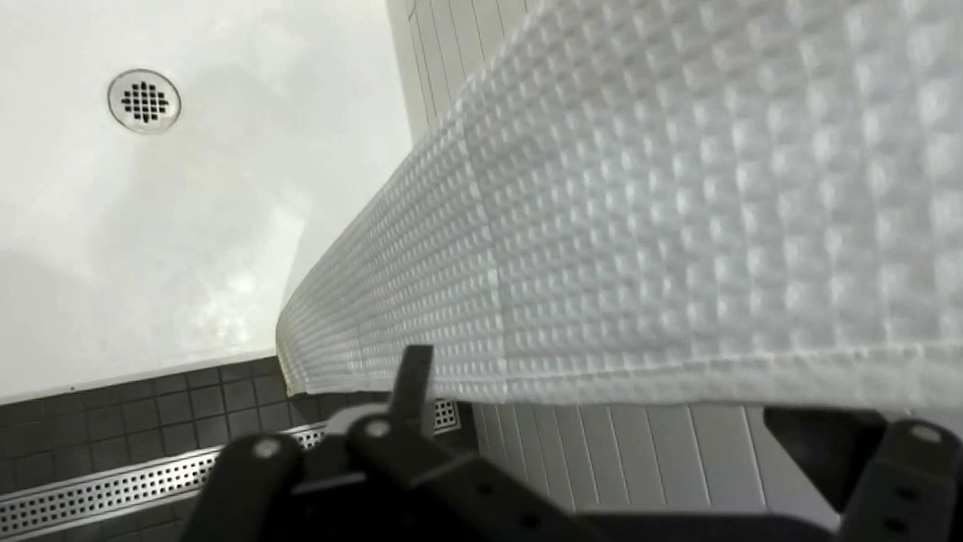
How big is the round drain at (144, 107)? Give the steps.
True size ≈ 12.1 cm
Opposite edges: (144, 70), (144, 133)
Size in pixels = 133 - 70 = 63 px
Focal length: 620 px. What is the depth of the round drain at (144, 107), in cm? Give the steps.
Depth = focal length * true size / size in pixels = 620 * 12.1 / 63 = 119.1 cm
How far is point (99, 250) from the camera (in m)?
1.073
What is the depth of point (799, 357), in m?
0.125
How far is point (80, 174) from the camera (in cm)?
108.2
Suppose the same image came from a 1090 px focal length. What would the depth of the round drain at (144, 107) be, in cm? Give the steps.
Depth = focal length * true size / size in pixels = 1090 * 12.1 / 63 = 209.3 cm
